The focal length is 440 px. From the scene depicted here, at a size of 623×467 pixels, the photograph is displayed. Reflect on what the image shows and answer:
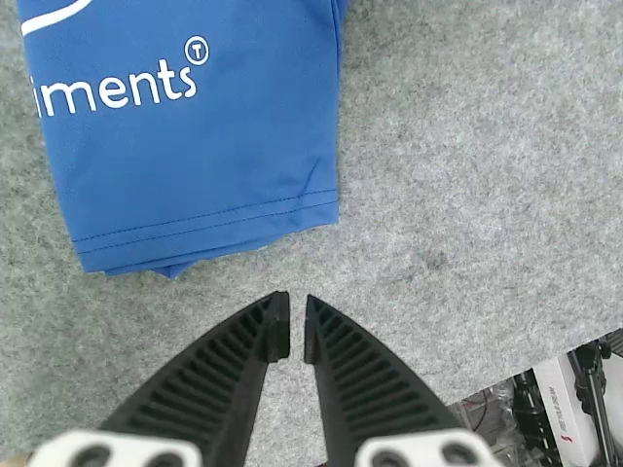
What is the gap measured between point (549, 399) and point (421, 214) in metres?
1.069

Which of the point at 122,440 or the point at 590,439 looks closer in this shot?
the point at 122,440

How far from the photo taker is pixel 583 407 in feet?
3.379

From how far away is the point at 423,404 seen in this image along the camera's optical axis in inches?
3.45

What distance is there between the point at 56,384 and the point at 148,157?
147 mm

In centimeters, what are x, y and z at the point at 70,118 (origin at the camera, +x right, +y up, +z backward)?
(-11.4, 5.3, -20.0)

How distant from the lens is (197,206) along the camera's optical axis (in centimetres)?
21.9

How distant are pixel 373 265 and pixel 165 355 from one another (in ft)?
0.440

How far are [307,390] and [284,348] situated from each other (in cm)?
16.9

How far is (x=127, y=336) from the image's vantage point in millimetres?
252

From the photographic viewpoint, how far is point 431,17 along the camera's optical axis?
0.239m

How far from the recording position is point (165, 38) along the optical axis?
202 millimetres

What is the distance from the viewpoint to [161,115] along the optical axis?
0.683 ft

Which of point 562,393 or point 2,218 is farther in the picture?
point 562,393

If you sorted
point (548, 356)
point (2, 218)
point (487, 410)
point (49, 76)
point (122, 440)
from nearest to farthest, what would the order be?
point (122, 440) → point (49, 76) → point (2, 218) → point (548, 356) → point (487, 410)

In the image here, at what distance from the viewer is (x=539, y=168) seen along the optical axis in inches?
10.62

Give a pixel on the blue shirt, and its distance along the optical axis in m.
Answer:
(184, 127), 0.212 m

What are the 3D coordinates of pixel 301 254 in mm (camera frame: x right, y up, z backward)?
(-12, -12, -259)
